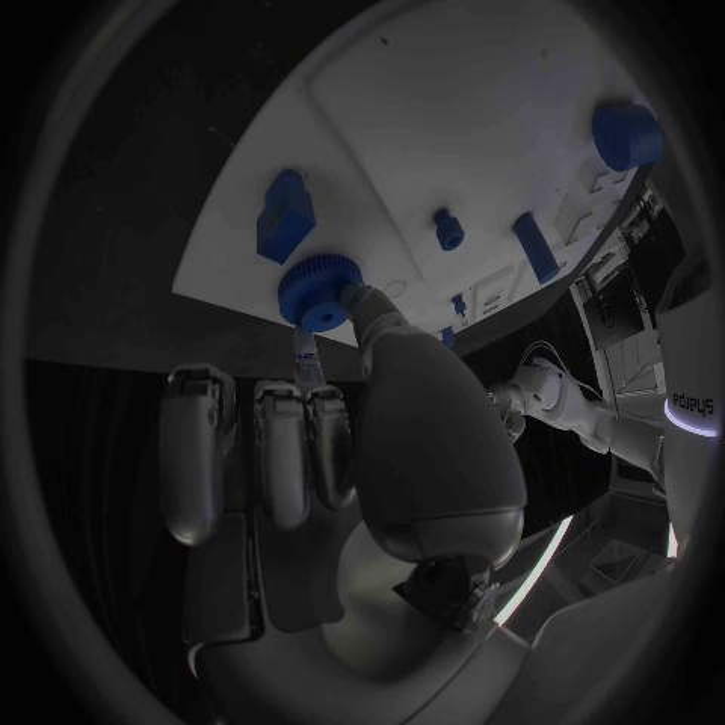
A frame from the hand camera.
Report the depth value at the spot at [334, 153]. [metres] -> 0.065 m
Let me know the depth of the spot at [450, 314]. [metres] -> 0.267 m
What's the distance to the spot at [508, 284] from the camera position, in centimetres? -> 20.7 cm
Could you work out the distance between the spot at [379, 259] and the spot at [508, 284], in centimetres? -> 19.0 cm
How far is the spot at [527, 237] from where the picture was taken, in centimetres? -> 9.5 cm
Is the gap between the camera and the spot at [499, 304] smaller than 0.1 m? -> No
